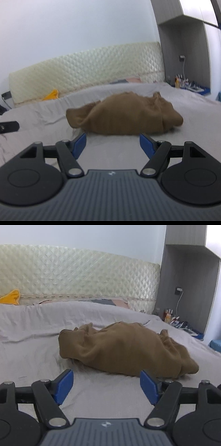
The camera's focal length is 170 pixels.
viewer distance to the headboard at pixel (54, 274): 43.9 inches
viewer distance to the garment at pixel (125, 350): 22.4 inches
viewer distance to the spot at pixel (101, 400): 18.7 inches
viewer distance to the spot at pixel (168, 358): 23.1 inches
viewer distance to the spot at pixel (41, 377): 20.6 inches
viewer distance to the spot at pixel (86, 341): 23.2 inches
